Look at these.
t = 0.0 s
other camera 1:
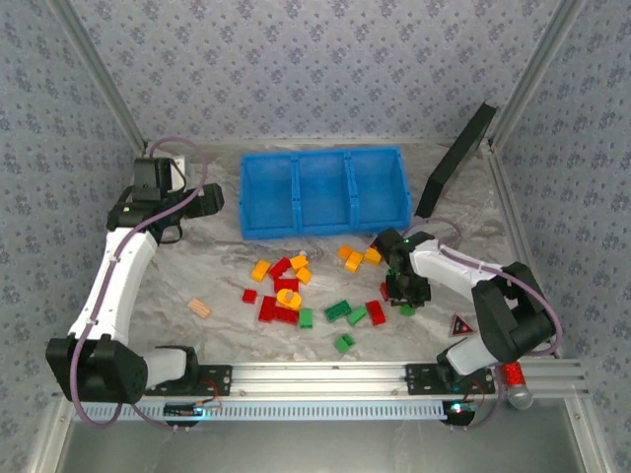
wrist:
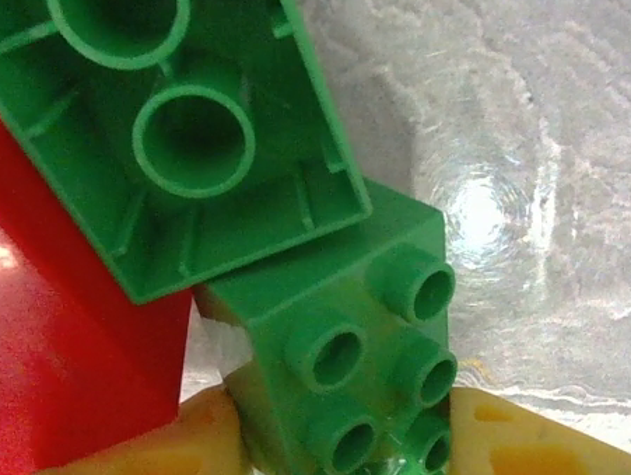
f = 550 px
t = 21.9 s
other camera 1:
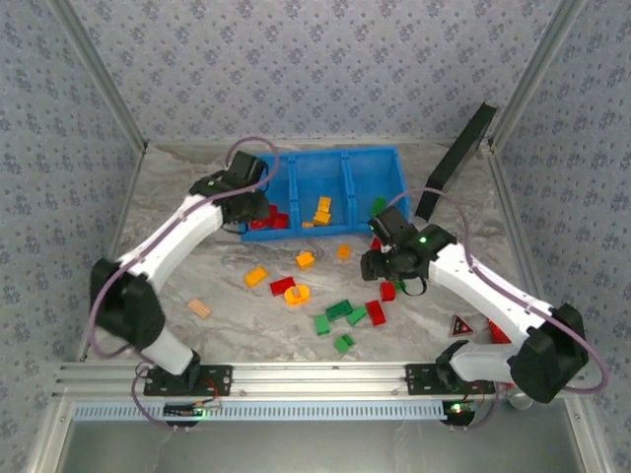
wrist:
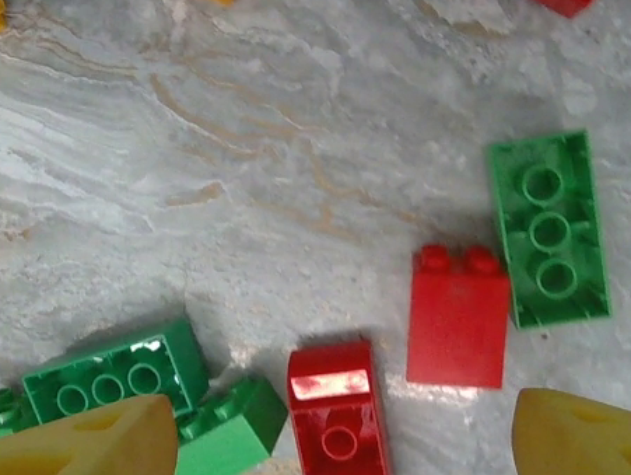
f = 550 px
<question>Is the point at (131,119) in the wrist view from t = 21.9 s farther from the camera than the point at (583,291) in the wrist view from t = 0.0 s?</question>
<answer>yes</answer>
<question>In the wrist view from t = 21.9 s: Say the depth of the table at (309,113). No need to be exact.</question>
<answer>approx. 206mm</answer>
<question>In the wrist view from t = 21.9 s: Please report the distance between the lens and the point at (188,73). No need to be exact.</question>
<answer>approx. 211mm</answer>
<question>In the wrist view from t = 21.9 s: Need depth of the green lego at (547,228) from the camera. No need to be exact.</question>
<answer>approx. 187mm</answer>
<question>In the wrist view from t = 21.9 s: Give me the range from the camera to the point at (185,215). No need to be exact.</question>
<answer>approx. 221mm</answer>
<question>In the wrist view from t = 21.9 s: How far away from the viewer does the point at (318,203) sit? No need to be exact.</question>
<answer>approx. 212mm</answer>
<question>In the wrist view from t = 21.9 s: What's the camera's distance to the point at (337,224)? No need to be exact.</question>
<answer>approx. 212mm</answer>
